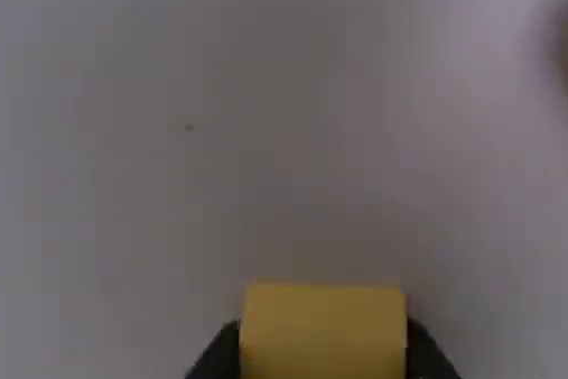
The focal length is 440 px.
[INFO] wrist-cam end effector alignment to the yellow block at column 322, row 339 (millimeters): left: 0, then up: 15
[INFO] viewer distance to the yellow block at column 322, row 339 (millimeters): 78
